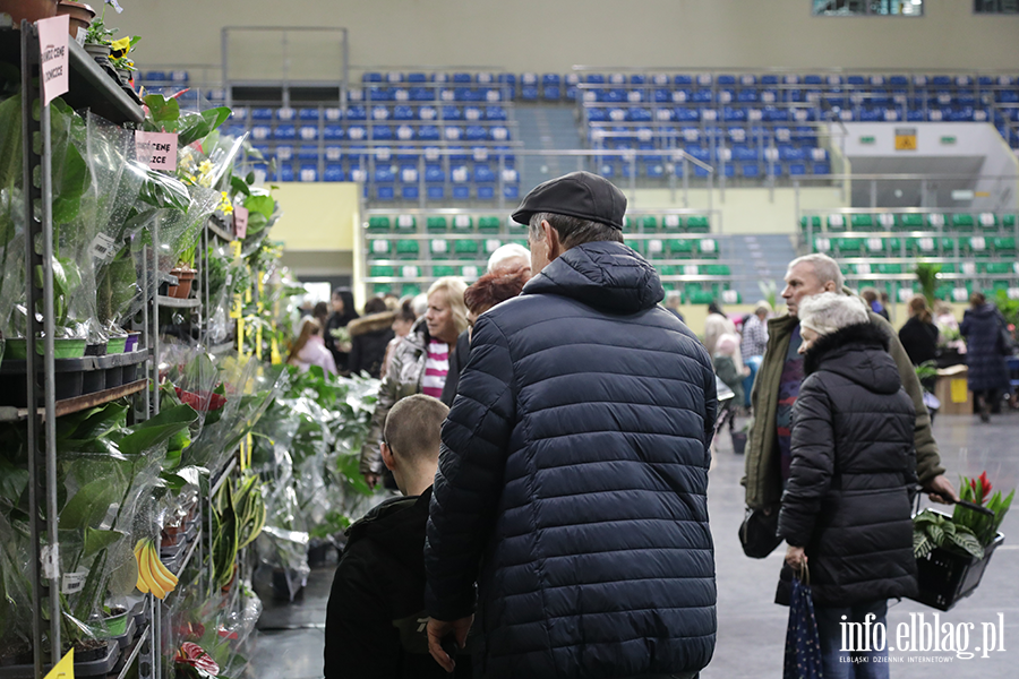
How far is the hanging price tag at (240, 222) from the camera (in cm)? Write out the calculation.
Opposite edges: (241, 206), (238, 238)
True size: about 10.8 cm
Size in the image = sqrt((241 - 238)^2 + (238 - 206)^2) = 32 px
Focal length: about 970 px
Distance = focal length * true size / size in the image = 970 * 10.8 / 32 = 327.4 cm
